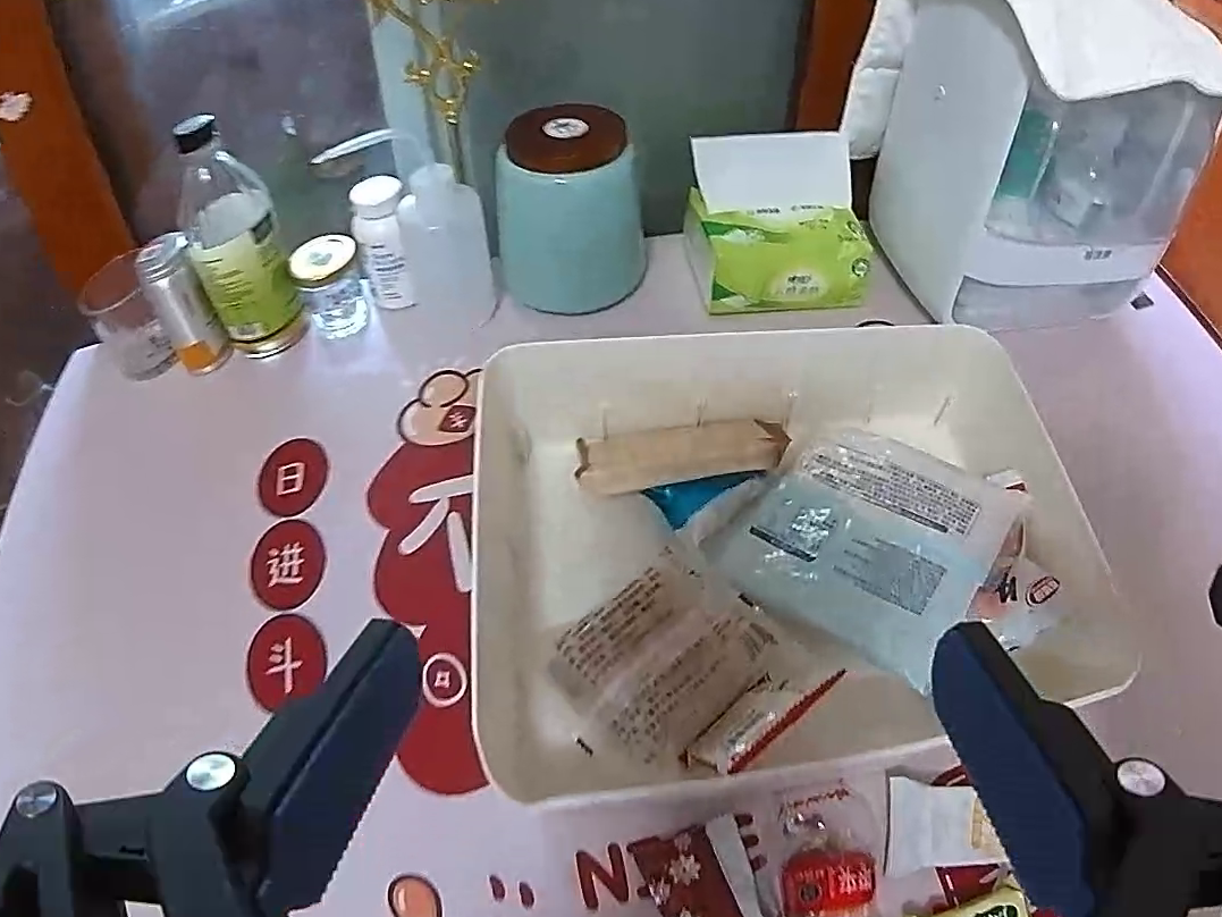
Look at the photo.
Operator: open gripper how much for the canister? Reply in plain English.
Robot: About 104 mm across.
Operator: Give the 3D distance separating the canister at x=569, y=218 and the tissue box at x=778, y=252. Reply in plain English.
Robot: About 154 mm apart.
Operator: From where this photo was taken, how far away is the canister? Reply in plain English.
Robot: The camera is 458 mm from the canister.
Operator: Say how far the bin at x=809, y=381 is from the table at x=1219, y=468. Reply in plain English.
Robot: approx 393 mm
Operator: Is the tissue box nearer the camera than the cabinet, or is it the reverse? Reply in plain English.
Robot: Pretty sure it's the cabinet.
